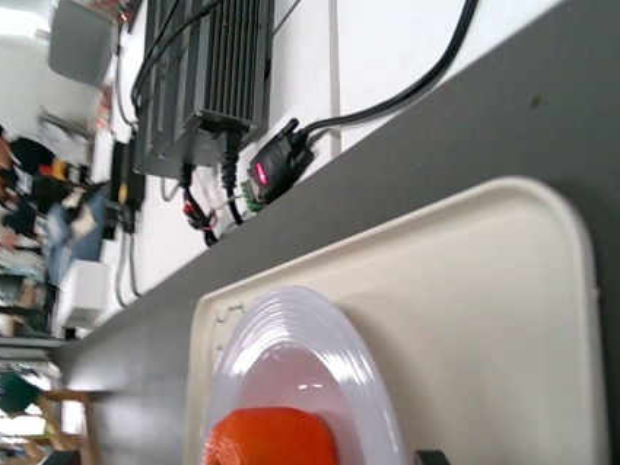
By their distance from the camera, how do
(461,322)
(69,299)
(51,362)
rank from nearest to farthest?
1. (461,322)
2. (69,299)
3. (51,362)

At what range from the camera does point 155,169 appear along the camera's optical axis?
2.051 ft

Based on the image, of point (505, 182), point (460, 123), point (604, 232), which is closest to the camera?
point (604, 232)

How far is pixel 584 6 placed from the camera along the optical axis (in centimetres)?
20.6

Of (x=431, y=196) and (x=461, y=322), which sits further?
(x=431, y=196)

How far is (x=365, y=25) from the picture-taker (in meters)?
0.356

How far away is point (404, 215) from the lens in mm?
275

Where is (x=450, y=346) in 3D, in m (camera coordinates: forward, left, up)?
(0.229, -0.056, -0.046)

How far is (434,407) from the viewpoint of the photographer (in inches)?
9.06

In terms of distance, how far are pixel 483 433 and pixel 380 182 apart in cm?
13.8

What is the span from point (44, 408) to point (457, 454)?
0.954m

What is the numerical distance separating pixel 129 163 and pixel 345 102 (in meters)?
0.601

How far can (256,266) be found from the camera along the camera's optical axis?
423 mm

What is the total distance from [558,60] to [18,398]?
3.464 ft

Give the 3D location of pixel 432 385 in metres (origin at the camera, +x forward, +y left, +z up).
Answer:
(0.233, -0.051, -0.064)

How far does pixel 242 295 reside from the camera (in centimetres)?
42.7

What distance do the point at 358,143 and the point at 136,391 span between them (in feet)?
1.660

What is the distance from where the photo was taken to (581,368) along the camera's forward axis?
166mm

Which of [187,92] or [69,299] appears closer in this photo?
[187,92]

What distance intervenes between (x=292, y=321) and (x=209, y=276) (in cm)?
22.3

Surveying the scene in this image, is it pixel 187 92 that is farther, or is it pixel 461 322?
pixel 187 92

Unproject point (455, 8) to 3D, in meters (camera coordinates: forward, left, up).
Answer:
(0.282, -0.069, 0.107)

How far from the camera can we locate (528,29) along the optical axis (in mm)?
226
